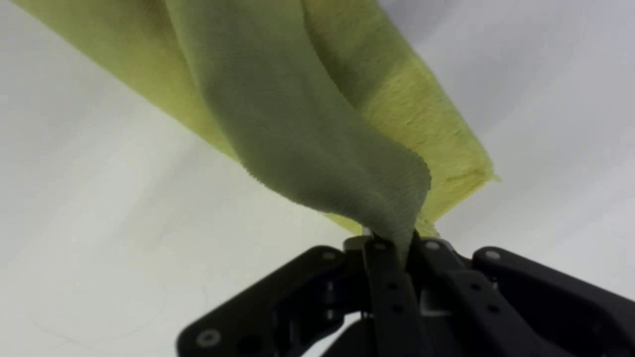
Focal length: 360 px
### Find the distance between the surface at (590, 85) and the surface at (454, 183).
Around 10.1 cm.

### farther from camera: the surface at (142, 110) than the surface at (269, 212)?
No.

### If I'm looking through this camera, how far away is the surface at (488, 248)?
Around 12.4 cm.

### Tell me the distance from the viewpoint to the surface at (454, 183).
Around 24.1 cm.

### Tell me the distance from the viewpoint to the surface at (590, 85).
Around 22.6 cm.

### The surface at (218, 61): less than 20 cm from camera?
Yes.

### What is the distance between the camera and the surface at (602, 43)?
Around 21.4 cm.

